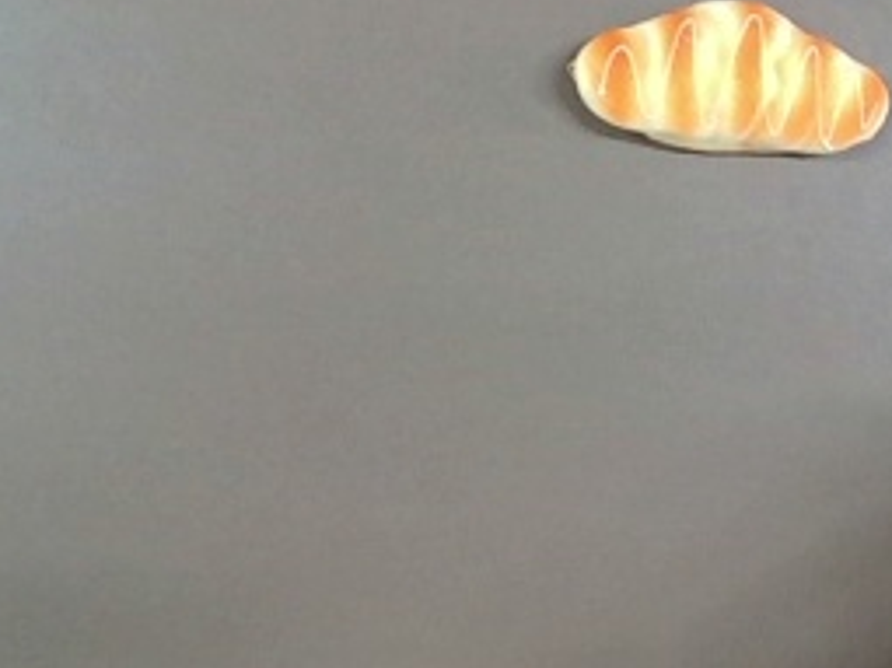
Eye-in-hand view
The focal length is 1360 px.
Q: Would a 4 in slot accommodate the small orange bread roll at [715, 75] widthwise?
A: yes
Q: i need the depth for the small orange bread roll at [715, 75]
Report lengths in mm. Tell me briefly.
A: The small orange bread roll at [715, 75] has a depth from the camera of 558 mm.
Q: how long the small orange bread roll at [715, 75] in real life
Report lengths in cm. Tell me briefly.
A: Measured end to end, the small orange bread roll at [715, 75] is approximately 12.9 cm.
